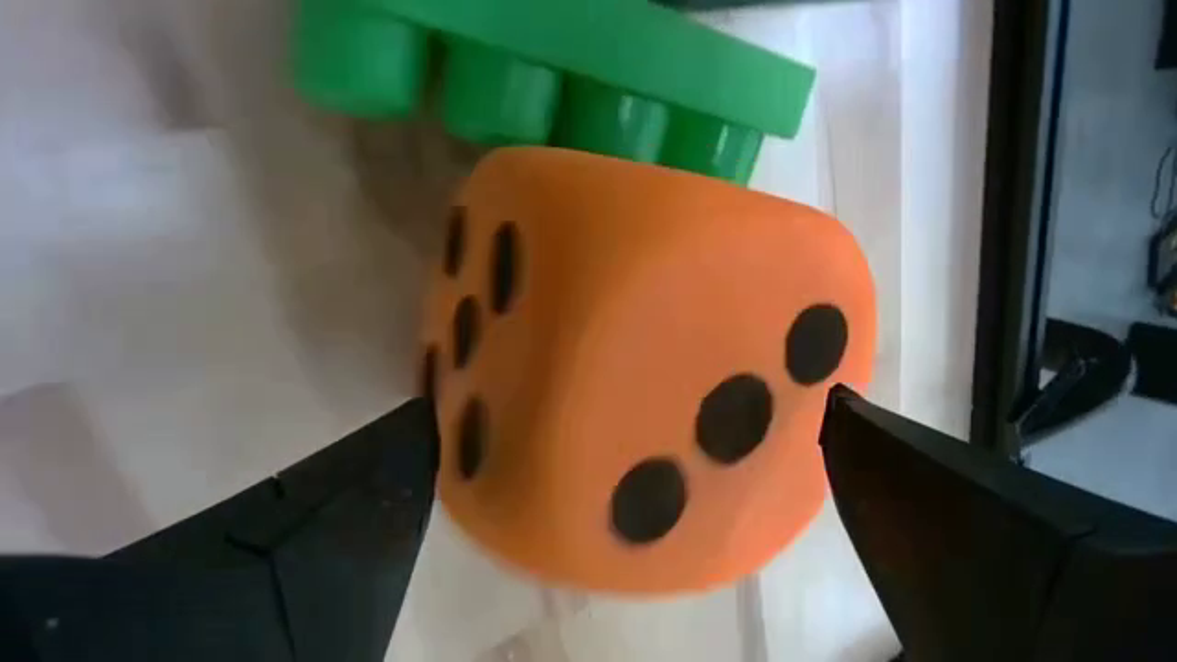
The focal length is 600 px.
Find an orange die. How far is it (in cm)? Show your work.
Location: (633, 376)
Endpoints: (602, 591), (682, 174)
Span in pixels = sqrt((682 - 602)^2 + (591 - 174)^2) = 425 px
Actual span: about 7.8 cm
Depth = focal length * actual span / span in pixels = 600 * 7.8 / 425 = 11.0 cm
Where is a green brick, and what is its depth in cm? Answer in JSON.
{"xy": [550, 67], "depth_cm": 13.0}
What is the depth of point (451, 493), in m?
0.117
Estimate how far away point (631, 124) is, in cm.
14.4
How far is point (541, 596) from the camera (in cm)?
20.7
